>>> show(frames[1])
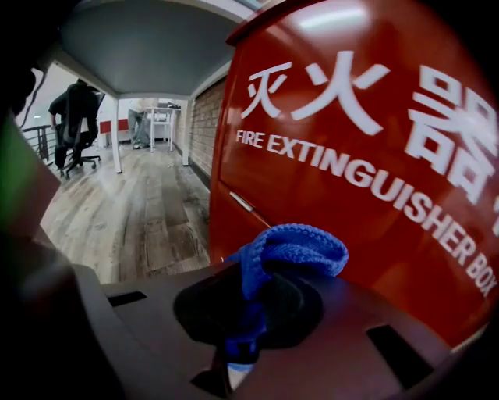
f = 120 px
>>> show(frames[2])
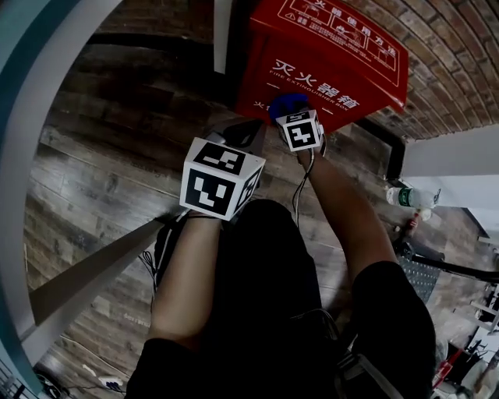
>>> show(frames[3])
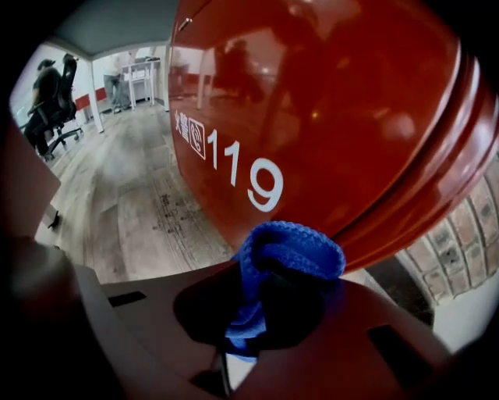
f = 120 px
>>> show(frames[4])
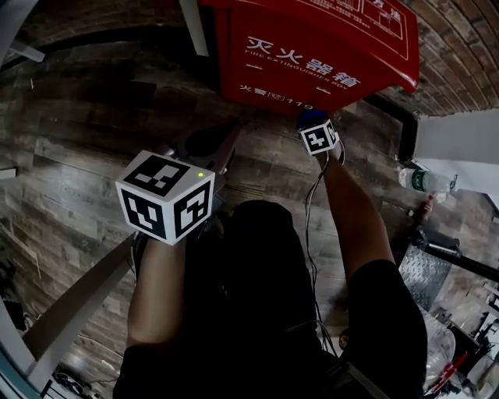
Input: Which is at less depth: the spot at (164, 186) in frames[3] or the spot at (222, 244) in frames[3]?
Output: the spot at (222, 244) in frames[3]
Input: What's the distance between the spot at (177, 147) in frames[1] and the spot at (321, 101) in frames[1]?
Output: 2446mm
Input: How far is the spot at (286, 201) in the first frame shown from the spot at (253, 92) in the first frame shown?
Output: 94mm
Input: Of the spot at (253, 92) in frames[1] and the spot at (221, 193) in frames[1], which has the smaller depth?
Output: the spot at (253, 92) in frames[1]
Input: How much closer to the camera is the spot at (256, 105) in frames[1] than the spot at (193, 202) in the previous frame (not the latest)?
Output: 172mm
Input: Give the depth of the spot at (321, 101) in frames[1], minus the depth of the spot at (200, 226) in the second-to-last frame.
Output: -174mm
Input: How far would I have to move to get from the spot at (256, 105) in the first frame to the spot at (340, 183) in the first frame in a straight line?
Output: 84mm
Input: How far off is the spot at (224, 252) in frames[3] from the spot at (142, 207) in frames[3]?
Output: 218mm
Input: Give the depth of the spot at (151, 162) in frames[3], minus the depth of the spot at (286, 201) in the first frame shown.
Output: 253mm
